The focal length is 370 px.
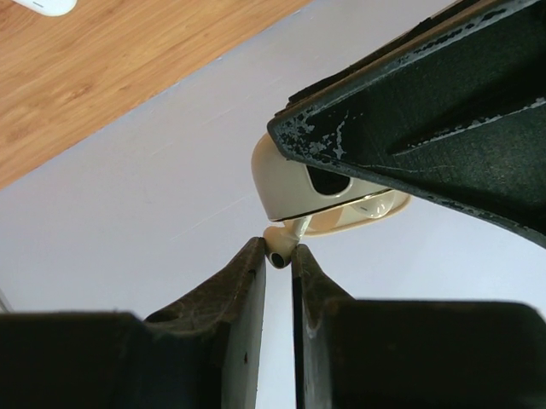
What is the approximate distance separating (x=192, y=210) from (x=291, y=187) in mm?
578

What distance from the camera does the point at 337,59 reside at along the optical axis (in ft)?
2.070

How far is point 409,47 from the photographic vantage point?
8.5cm

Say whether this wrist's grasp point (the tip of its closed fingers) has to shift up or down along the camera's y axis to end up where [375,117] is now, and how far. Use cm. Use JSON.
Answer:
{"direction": "up", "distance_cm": 4.1}

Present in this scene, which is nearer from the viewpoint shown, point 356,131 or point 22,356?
point 22,356

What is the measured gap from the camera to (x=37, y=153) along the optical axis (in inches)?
24.76

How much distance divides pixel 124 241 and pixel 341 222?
2.055ft

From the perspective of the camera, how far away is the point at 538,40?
3.12 inches

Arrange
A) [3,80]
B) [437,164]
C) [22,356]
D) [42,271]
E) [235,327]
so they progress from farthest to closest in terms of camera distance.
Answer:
[42,271] > [3,80] > [437,164] > [235,327] > [22,356]

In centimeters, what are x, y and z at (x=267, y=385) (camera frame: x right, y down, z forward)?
(-0.9, 33.8, 68.4)

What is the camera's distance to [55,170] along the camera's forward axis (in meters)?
0.687

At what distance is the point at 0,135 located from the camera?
0.512 m

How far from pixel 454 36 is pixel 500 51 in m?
0.013

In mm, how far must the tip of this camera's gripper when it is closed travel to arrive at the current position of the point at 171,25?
427

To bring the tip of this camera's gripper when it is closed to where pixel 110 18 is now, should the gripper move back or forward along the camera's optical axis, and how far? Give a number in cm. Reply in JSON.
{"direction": "forward", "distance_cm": 24.9}

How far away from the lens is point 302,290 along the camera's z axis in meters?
0.091

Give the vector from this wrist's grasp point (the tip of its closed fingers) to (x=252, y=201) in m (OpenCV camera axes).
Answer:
(-0.039, -0.023, 0.518)

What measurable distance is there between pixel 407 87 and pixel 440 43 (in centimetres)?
1.3

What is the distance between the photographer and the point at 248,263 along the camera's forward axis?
11.5 cm

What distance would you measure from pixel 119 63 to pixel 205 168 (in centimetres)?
22.8

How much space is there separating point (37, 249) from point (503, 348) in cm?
81.8

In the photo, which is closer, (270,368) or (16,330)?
(16,330)

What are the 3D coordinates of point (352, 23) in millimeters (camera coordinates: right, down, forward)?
(139, -314, 623)

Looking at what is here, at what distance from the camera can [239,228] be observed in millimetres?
674

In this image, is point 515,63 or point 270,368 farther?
point 270,368

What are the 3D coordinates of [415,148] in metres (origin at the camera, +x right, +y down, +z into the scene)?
(0.039, -0.015, 0.097)

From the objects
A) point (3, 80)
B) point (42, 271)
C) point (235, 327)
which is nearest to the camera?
point (235, 327)
